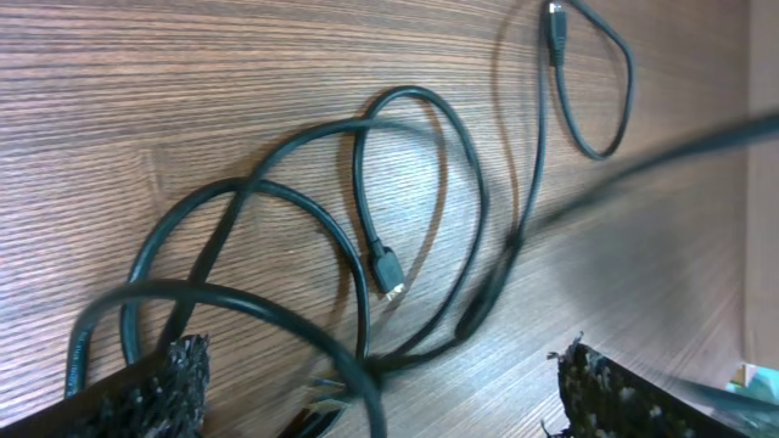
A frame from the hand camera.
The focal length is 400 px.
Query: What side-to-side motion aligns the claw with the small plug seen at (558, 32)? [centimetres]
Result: Roughly 12.7 cm right.
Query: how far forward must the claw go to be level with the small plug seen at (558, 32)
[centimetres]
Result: Around 25.9 cm forward.
